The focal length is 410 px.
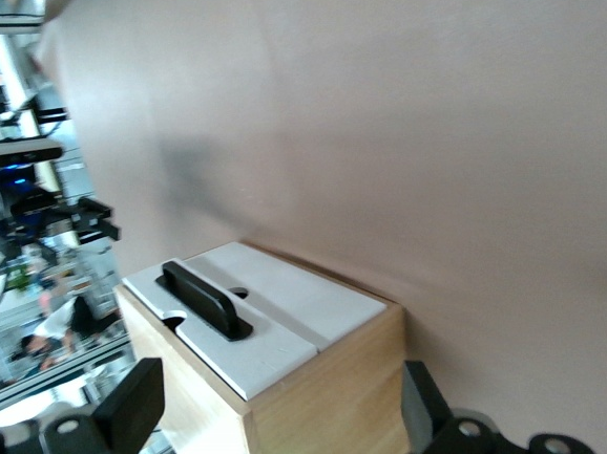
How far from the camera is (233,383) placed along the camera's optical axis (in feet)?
1.126

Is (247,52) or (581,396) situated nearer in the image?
(581,396)

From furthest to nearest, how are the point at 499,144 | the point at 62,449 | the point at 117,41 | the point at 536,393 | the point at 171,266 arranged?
the point at 117,41
the point at 171,266
the point at 536,393
the point at 499,144
the point at 62,449

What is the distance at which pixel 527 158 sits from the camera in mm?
290

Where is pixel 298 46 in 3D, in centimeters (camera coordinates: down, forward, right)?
(-19.6, 43.6, -0.5)

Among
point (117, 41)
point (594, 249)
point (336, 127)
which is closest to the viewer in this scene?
point (594, 249)

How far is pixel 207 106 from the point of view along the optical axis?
63.6cm

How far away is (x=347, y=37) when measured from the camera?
380 millimetres

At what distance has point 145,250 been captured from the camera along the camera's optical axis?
1187mm

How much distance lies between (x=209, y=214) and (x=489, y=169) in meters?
0.550

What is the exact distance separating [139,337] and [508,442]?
49.7 cm

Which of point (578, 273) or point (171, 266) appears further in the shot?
point (171, 266)

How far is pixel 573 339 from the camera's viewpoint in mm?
306

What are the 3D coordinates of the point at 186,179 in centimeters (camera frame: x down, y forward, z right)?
(-9.2, 79.2, -22.7)

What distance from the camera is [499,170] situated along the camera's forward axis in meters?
0.308

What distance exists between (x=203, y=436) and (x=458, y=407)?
0.269 meters

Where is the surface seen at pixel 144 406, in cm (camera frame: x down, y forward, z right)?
(5.9, 13.4, -5.2)

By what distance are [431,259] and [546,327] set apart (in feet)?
0.366

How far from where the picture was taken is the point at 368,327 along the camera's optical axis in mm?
416

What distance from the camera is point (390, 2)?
333 millimetres

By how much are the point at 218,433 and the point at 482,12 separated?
0.411 m

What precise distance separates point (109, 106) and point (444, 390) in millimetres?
996
